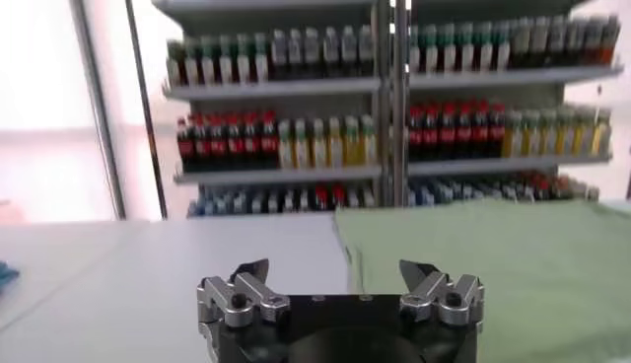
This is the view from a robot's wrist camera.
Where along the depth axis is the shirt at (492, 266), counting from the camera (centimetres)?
40cm or so.
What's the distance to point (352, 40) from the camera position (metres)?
Looks like 0.98m.
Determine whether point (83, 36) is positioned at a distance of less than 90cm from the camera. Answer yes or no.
No
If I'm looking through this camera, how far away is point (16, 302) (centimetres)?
The camera is 38cm from point (16, 302).
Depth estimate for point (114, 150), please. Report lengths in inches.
Depth: 79in.
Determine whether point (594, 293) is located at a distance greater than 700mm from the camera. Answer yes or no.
No
